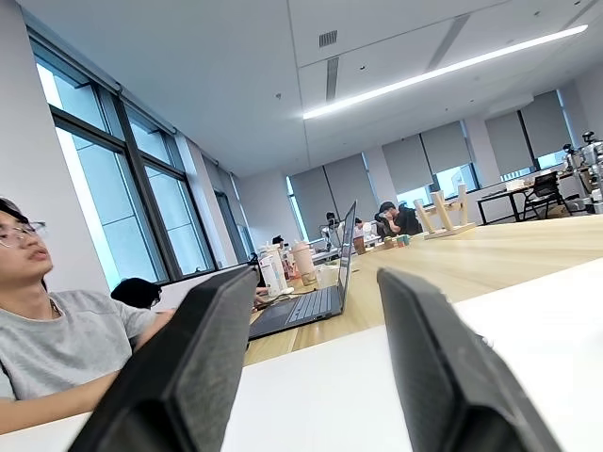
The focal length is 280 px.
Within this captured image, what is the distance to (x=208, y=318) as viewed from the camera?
0.065 m

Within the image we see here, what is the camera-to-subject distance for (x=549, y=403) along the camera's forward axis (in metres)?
0.181

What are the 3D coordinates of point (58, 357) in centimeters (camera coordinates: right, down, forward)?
(-56.4, 25.4, 64.3)

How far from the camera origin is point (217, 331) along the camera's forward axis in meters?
0.068

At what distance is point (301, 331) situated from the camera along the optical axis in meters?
0.539

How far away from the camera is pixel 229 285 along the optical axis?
0.256ft

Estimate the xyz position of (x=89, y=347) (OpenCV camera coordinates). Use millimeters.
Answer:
(-537, 250, 699)

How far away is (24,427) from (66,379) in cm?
20.7

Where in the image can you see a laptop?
(312, 296)

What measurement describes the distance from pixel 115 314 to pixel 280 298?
468 mm

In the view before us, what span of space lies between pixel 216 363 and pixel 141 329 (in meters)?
0.921

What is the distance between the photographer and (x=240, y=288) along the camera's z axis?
0.277ft

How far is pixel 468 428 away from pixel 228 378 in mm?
55

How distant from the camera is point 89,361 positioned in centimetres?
68.4

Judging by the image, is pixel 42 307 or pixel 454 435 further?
pixel 42 307

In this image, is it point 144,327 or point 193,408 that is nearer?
point 193,408

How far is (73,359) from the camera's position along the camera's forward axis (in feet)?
2.168

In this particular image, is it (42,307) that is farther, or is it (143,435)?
(42,307)
